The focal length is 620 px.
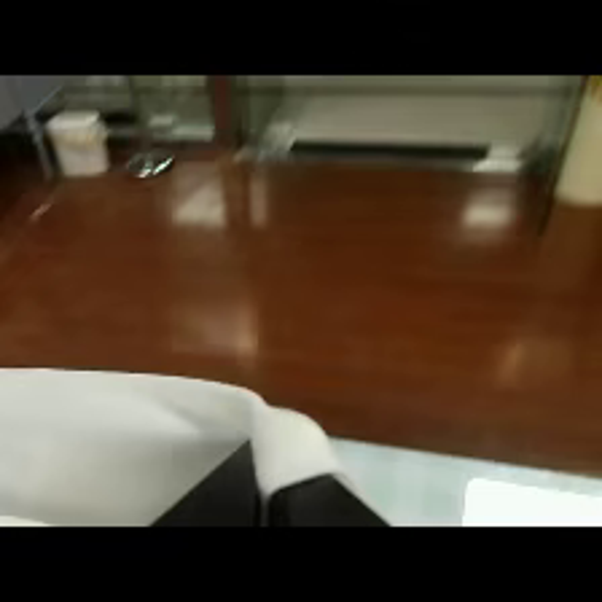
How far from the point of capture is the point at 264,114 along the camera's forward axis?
6.468 ft

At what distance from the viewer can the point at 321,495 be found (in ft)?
0.49

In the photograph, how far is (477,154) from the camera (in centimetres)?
168.4

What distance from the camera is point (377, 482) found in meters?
0.80

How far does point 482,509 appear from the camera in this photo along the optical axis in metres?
0.76

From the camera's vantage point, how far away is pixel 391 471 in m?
0.81

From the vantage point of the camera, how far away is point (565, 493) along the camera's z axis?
0.77m
